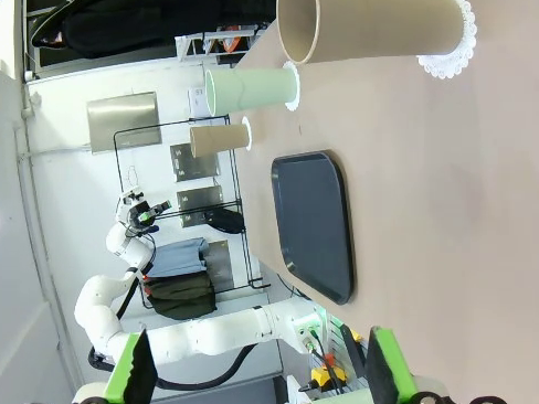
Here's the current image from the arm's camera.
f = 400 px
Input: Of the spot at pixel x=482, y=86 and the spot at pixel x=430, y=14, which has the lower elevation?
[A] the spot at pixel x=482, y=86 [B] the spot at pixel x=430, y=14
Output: A
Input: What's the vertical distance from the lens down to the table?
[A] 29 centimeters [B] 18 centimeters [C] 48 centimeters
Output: A
